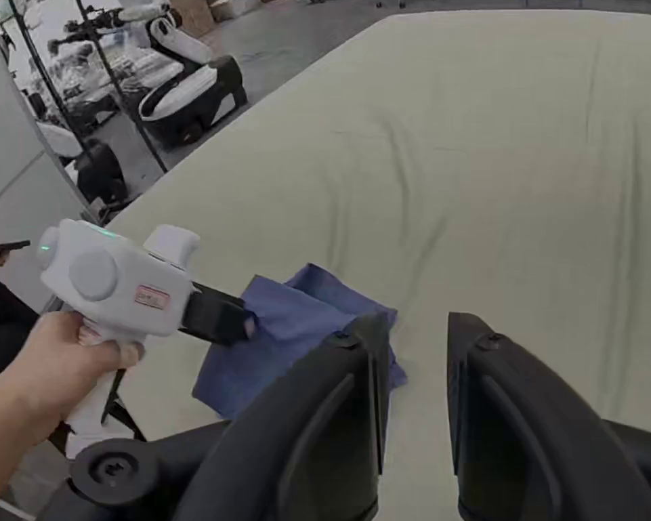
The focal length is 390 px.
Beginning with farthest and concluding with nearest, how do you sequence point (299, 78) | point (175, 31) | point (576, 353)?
point (175, 31) → point (299, 78) → point (576, 353)

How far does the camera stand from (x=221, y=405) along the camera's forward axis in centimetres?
43.2

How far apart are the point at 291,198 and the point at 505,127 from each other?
1.326ft

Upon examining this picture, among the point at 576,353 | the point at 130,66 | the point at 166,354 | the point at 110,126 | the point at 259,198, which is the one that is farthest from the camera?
the point at 110,126

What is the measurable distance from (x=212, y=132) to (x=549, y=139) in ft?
7.435

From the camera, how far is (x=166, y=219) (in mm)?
804

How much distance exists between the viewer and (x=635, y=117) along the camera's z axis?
472 millimetres

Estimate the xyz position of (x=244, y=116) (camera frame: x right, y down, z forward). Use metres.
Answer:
(-0.247, -0.397, 1.052)

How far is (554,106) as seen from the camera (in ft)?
1.890

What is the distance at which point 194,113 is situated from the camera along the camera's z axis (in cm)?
222.5

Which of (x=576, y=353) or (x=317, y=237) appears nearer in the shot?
(x=576, y=353)

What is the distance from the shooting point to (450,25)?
3.420ft

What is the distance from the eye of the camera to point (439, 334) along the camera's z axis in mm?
416

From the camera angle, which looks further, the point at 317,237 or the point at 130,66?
the point at 130,66

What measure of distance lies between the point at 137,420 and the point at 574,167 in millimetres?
726

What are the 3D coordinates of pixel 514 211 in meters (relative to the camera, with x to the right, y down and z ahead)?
(0.253, -0.060, 0.474)

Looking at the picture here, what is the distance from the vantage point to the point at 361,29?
2985 millimetres

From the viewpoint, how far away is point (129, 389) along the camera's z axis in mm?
534

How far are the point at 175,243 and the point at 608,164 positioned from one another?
0.574 m

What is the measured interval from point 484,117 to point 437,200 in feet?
0.770

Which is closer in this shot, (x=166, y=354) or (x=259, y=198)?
(x=166, y=354)

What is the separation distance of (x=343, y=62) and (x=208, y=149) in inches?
19.56

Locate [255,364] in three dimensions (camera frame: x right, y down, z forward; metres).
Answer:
(-0.081, 0.117, 0.429)
